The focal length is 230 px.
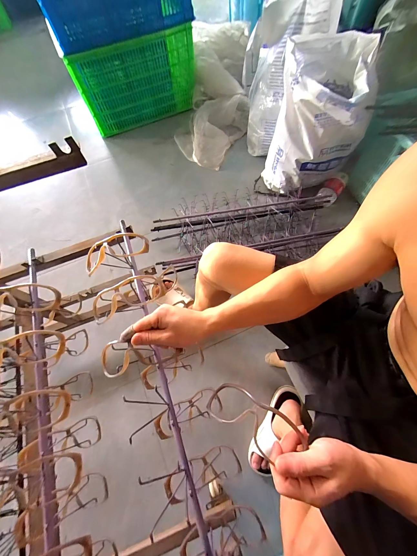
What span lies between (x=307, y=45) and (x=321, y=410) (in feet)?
3.832

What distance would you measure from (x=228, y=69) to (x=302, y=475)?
2.354 m

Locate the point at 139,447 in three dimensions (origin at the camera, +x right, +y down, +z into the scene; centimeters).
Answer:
(-23.1, 57.0, 76.9)

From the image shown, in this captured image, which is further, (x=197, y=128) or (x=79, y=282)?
(x=197, y=128)

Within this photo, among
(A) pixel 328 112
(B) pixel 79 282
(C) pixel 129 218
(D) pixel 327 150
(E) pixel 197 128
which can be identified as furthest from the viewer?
(E) pixel 197 128

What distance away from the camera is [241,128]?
143.6 cm

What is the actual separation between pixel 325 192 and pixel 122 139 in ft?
3.846

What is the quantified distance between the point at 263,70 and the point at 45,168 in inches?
51.01

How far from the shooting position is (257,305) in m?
0.390

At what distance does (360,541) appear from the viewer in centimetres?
36.6

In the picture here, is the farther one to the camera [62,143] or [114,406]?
[62,143]

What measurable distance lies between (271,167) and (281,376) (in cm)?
91.5

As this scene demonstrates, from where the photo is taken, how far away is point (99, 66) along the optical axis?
1.226 metres

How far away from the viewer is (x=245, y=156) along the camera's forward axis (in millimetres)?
1307

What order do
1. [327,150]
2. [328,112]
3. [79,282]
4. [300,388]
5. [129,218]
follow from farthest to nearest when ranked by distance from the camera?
[129,218] → [79,282] → [327,150] → [328,112] → [300,388]

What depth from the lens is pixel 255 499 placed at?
0.643 m

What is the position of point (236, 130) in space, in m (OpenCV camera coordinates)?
(0.174, -0.907, 1.414)

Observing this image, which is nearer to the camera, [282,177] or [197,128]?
[282,177]

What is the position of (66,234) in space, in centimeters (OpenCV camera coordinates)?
(-68.2, -20.8, 109.7)

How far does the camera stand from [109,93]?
1324 millimetres

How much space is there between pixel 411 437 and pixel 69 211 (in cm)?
143.0

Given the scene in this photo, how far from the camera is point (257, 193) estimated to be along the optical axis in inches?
44.93

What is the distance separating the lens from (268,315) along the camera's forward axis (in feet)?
1.313
